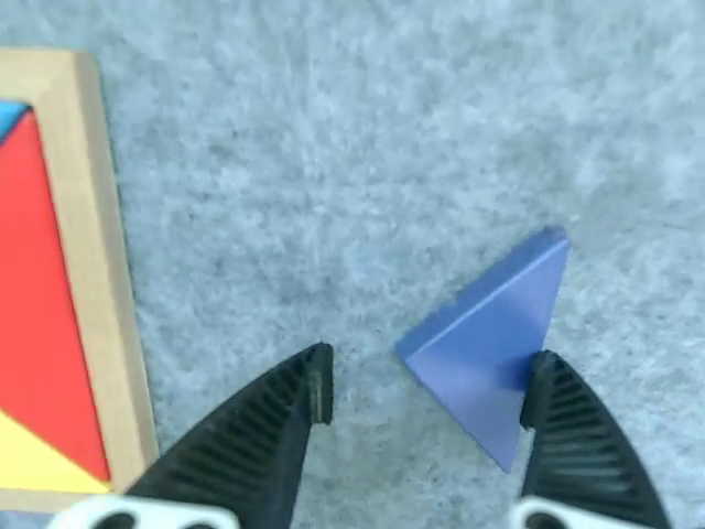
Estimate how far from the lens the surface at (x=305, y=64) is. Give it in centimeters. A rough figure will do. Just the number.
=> 10
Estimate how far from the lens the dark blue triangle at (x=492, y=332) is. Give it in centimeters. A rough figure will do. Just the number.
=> 12
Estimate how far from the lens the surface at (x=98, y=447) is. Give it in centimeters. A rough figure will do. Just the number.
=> 13
